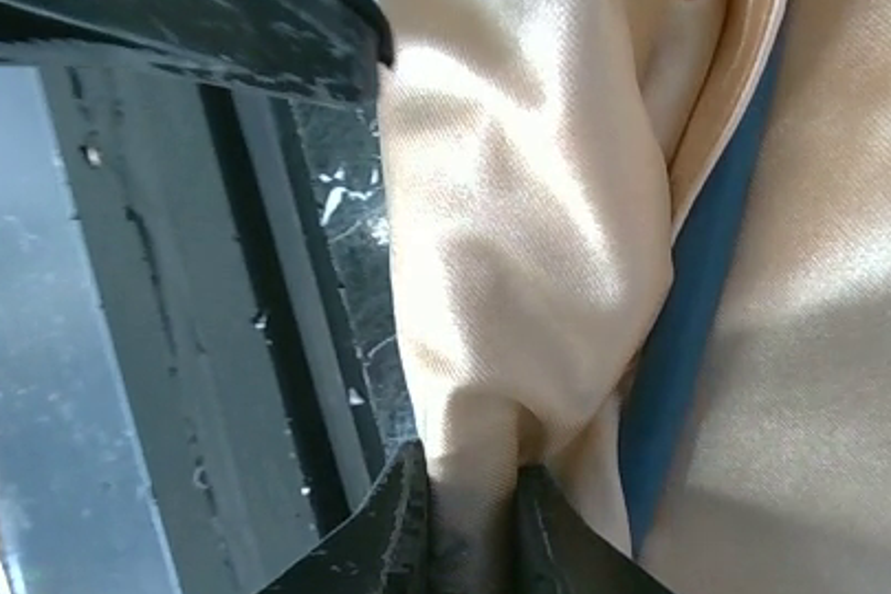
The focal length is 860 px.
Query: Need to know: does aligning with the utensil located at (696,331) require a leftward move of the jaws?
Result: nope
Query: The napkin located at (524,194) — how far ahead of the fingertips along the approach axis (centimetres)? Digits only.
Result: 1.1
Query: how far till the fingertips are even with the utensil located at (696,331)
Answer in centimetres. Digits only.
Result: 0.8
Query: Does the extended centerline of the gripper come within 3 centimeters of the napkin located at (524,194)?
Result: nope
